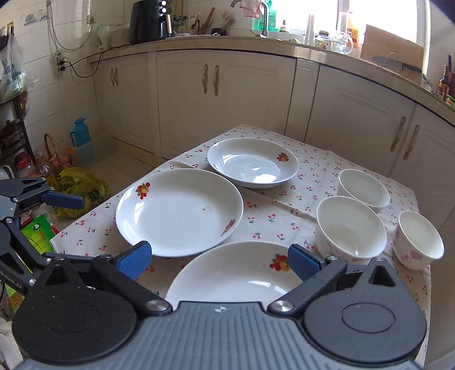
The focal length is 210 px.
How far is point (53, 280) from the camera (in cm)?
6.2
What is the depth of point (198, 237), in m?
0.275
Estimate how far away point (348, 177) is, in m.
0.347
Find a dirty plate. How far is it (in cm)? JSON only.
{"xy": [245, 271], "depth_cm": 23.2}
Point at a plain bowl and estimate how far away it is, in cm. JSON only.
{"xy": [359, 185], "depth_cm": 34.5}
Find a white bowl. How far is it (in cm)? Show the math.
Pixel: (184, 211)
Edges: (116, 223), (243, 202)
Span in pixels = sqrt((243 - 116)^2 + (223 - 202)^2) = 129 px
True span ≈ 17.3 cm
Depth = focal length * true span / span in pixels = 210 * 17.3 / 129 = 28.2 cm
